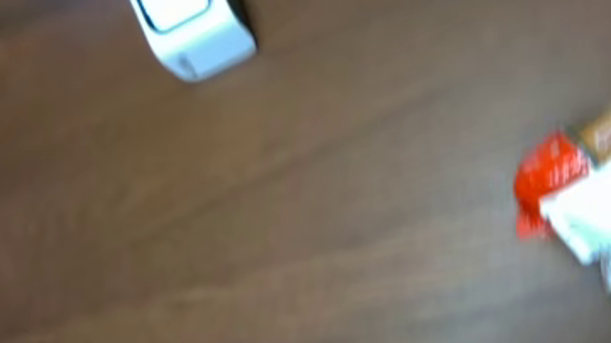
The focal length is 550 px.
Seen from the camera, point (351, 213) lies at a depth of 492 mm.
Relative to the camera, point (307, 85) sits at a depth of 537 mm.
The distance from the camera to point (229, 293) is 524 mm.
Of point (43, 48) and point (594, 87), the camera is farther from point (43, 48).
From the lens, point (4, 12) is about 722 mm away.
